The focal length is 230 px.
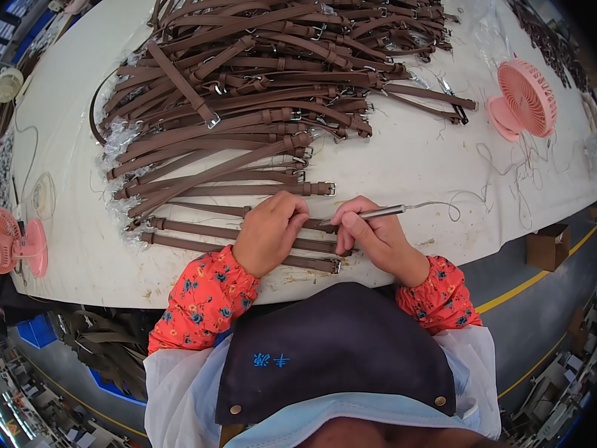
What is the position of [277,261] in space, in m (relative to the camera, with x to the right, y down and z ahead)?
(-0.027, 0.048, 0.292)

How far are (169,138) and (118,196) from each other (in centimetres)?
14.6

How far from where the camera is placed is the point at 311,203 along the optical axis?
1.103 ft

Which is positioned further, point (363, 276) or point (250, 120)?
point (363, 276)

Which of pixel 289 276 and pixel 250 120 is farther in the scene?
pixel 289 276

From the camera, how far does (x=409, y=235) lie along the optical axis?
0.335 meters

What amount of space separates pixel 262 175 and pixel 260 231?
3.78 inches

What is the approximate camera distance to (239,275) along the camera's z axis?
0.891 ft

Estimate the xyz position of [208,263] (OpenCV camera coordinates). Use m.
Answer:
(-0.114, 0.050, 0.273)

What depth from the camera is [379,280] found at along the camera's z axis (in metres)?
0.335

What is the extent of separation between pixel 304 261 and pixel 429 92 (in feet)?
1.202

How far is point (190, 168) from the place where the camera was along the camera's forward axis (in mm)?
337

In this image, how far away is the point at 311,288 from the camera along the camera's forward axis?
0.338 m

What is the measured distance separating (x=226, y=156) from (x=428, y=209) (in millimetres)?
338

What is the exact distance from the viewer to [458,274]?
0.906 ft

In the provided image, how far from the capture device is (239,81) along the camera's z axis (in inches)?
10.77

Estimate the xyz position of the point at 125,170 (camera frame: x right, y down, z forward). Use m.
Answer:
(-0.302, -0.097, 0.308)

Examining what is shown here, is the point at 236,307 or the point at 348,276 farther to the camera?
the point at 348,276

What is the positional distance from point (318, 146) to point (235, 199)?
15.0 centimetres

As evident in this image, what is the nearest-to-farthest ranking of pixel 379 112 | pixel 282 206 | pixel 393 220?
pixel 393 220
pixel 282 206
pixel 379 112

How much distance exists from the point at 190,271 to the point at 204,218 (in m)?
0.092

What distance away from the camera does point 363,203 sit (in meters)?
0.254

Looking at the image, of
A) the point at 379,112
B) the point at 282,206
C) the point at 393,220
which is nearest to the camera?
the point at 393,220
